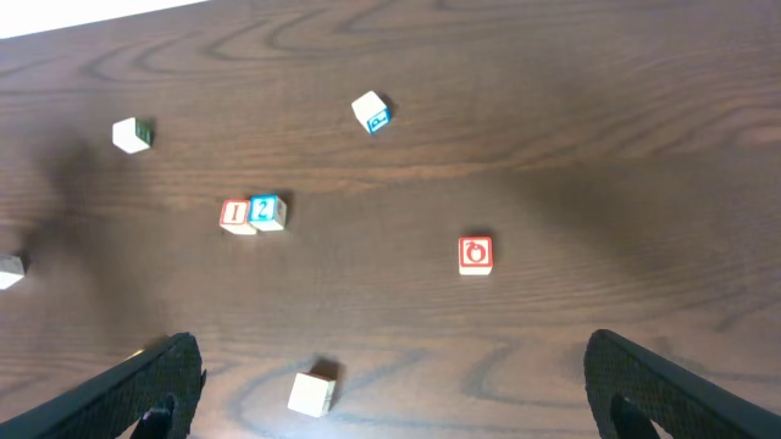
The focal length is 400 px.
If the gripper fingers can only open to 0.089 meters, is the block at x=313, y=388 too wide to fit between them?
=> No.
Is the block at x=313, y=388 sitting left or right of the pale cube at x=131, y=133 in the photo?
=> Right.
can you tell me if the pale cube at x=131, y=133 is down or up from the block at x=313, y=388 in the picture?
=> Up.
